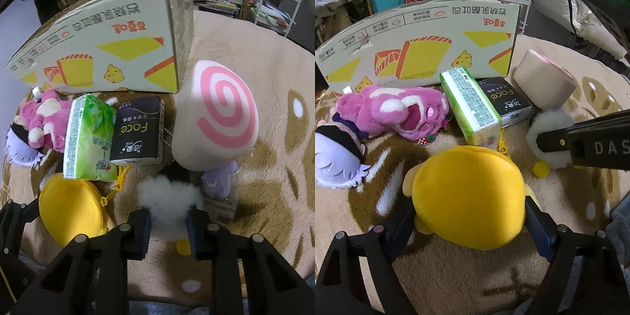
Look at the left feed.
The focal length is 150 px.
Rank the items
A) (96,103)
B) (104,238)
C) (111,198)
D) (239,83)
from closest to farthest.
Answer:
(104,238) → (239,83) → (96,103) → (111,198)

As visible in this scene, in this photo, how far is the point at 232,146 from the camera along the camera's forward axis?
76mm

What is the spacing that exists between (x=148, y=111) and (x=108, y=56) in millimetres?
65

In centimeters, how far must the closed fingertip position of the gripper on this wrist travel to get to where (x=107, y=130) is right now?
8.6

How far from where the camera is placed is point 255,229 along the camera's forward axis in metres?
0.110

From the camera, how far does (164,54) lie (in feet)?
0.318

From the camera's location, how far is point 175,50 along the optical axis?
0.306 feet

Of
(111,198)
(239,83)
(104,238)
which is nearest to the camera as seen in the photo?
(104,238)

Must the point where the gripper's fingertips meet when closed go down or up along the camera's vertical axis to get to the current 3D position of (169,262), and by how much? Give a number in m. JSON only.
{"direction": "down", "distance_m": 0.068}

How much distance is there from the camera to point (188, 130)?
87 mm

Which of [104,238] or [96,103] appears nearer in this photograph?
[104,238]

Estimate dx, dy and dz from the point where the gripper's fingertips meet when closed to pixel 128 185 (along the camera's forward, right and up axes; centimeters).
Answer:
(1.7, -4.0, 1.2)

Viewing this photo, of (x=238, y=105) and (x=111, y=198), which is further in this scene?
(x=111, y=198)

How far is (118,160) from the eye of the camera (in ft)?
0.414

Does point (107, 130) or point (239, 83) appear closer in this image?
point (239, 83)

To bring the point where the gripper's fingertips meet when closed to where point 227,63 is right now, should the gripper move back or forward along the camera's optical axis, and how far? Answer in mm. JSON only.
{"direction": "forward", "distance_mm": 22}

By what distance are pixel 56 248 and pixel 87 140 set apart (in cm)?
17.6

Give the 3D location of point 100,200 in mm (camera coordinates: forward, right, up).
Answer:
(128, -53, -40)

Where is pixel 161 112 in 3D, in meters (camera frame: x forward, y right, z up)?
(0.132, 0.004, 0.041)

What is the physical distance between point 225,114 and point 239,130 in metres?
0.013

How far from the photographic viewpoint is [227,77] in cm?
8.7

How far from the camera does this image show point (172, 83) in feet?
0.432

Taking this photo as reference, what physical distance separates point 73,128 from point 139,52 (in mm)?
83

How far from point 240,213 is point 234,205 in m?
0.014

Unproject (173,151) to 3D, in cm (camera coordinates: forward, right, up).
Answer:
(11.6, 1.2, 0.4)

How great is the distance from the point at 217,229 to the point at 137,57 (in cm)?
13.8

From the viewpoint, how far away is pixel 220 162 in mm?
92
